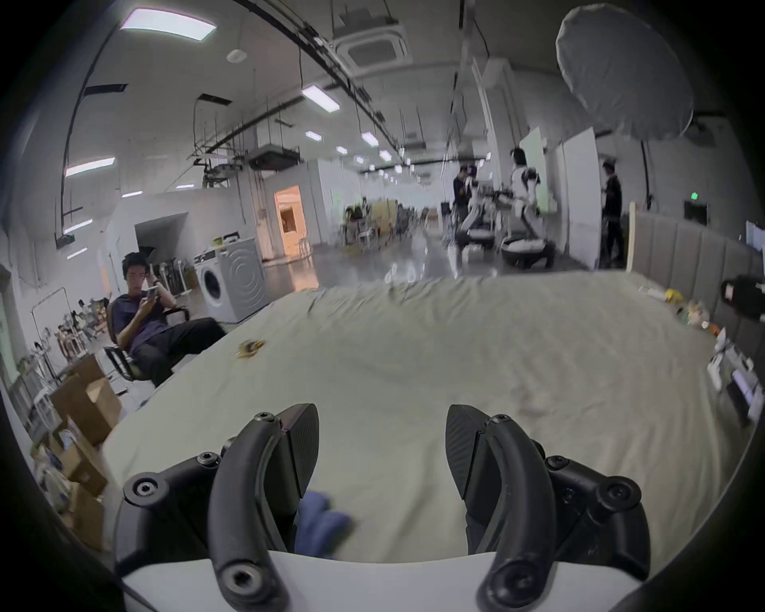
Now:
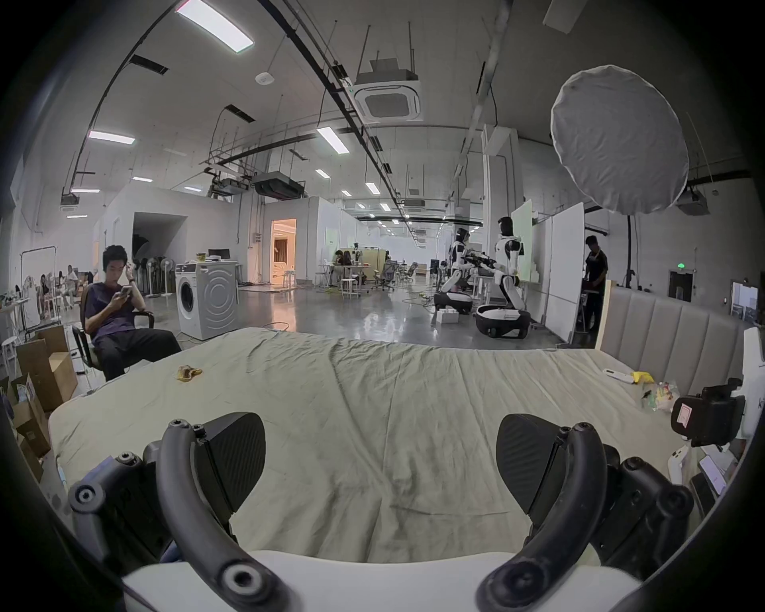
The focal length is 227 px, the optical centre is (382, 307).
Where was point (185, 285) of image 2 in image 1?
[208, 273]
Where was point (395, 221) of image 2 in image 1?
[397, 169]
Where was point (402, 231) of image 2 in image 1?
[406, 177]
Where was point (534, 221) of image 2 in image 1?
[545, 150]
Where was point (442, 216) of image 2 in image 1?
[445, 156]
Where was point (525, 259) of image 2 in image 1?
[542, 188]
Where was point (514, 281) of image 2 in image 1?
[534, 211]
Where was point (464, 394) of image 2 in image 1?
[530, 312]
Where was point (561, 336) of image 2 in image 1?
[587, 264]
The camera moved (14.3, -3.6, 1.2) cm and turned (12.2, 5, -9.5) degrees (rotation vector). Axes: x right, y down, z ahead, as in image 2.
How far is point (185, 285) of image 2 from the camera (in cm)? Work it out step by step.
Same point in image 1: (208, 273)
Lens distortion: too large to triangulate
Estimated depth ≈ 186.1 cm
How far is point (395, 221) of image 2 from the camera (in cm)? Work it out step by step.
Same point in image 1: (397, 169)
Lens distortion: too large to triangulate
Estimated depth ≈ 743.6 cm
